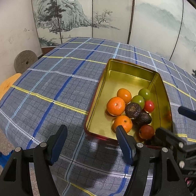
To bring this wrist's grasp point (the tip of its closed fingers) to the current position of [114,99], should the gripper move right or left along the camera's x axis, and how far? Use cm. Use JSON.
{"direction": "right", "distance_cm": 4.5}

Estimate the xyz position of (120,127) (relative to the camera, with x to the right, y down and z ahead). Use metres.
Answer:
(0.028, 0.036, 0.108)

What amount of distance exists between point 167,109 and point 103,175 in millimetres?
198

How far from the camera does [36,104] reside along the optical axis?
20.7 cm

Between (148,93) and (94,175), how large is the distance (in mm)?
222

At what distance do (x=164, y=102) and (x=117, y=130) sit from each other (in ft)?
0.57

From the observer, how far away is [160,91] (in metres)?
0.23

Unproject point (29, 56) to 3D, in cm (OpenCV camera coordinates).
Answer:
(-108.3, -69.3, 108.5)

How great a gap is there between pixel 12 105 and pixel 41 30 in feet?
5.01

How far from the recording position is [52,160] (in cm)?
5.6

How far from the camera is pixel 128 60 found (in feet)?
1.23

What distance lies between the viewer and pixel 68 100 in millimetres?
222

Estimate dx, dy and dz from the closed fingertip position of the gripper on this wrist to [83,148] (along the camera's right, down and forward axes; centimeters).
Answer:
(-1.7, 5.5, 2.7)

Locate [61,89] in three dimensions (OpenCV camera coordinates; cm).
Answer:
(-10.2, -2.6, 24.6)

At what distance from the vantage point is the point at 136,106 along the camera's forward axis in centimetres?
17.3

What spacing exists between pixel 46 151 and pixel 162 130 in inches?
5.63

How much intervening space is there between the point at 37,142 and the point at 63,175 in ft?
0.29

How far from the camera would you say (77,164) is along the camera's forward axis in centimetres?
13.4

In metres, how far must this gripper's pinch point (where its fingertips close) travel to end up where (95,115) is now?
0.07

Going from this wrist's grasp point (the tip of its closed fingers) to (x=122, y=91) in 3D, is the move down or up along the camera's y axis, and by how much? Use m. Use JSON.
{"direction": "up", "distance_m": 0.055}

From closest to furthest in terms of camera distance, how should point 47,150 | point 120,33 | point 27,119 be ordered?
point 47,150
point 27,119
point 120,33

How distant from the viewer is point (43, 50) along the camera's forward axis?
4.323 ft

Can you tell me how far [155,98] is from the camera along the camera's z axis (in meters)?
0.24

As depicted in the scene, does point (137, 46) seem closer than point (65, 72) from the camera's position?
No

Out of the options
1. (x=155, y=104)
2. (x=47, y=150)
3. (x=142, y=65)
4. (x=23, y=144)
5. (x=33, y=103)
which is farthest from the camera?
(x=142, y=65)

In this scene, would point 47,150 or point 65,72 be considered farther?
point 65,72

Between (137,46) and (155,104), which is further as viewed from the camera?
(137,46)
